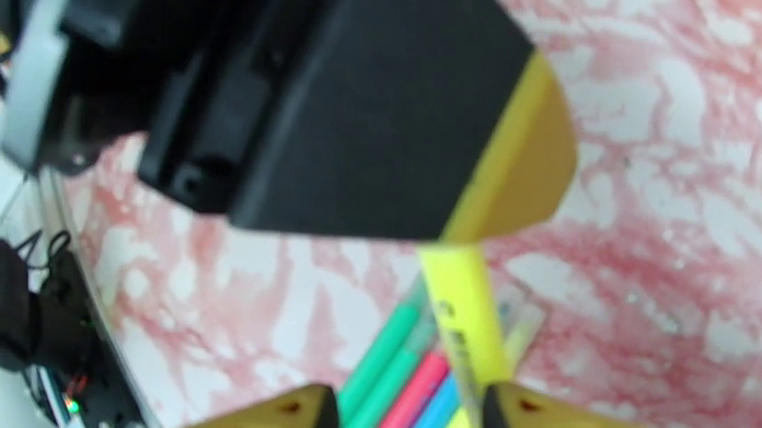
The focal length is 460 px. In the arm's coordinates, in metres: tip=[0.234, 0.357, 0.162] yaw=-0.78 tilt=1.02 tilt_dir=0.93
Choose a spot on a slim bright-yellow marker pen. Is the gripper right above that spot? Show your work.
Slim bright-yellow marker pen: at (466, 308)
Where the gripper would land: (486, 417)
Offset right in the picture ≈ 0.011 m (measured parallel to the ground, though from here the point appears left of the landing spot)
Offset up in the picture ≈ 0.022 m
Picture right, in the arm's axes = (cos(yaw), sin(yaw)) = (cos(-0.78), sin(-0.78)) = (0.711, -0.703)
Picture up, in the arm's axes = (-sin(yaw), cos(yaw)) = (0.703, 0.711)
Move = offset right × picture right + offset up × picture up = 0.011 × (0.711, -0.703) + 0.022 × (0.703, 0.711) = (0.023, 0.008) m
Goal = tip + move = (0.234, 0.357) + (0.023, 0.008) = (0.257, 0.365) m
Length of the move = √(0.023² + 0.008²) = 0.024 m
Lined up (within 0.02 m)? 0.024 ≥ 0.02, so no
